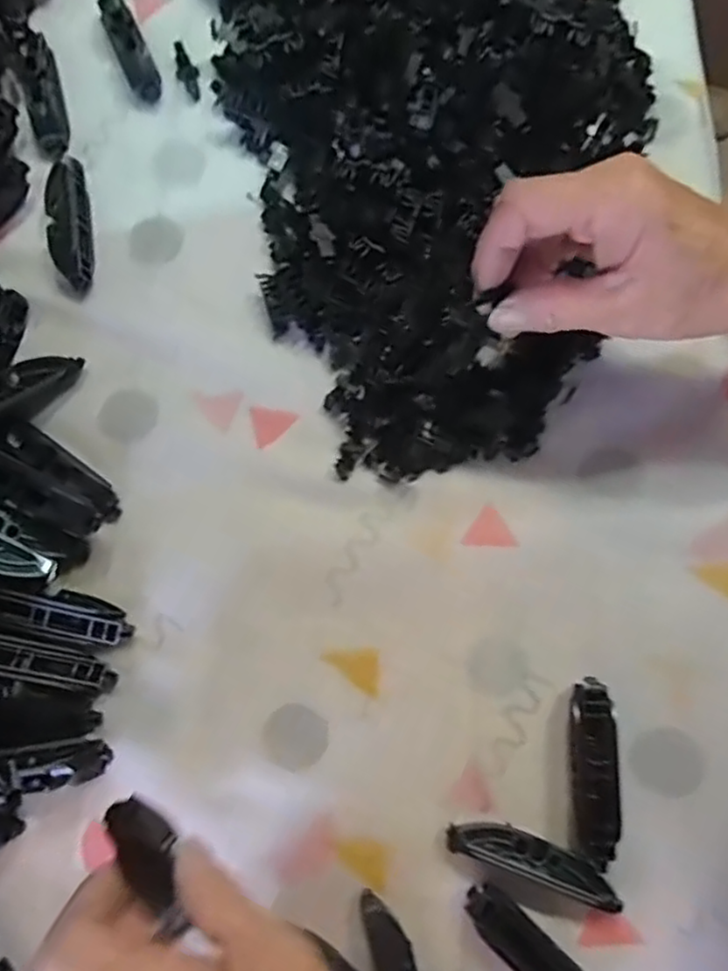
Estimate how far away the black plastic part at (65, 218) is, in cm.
37.8
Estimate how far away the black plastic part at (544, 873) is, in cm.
30.6
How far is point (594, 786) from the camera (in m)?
0.302
